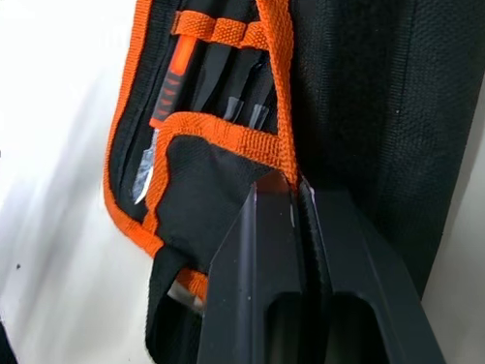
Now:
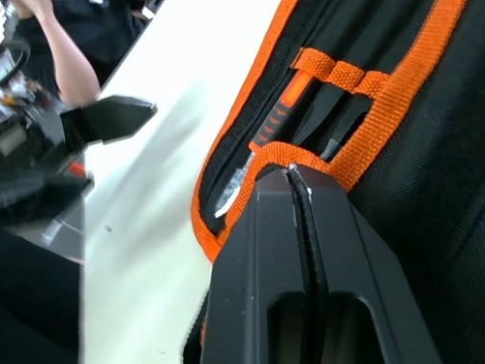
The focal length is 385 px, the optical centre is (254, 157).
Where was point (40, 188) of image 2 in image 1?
out of view
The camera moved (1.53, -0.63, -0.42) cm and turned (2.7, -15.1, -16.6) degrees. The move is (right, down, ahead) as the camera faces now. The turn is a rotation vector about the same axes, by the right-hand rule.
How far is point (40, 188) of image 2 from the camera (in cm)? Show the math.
Match in image 1: out of view, so can't triangulate
Depth ≈ 20.0 cm
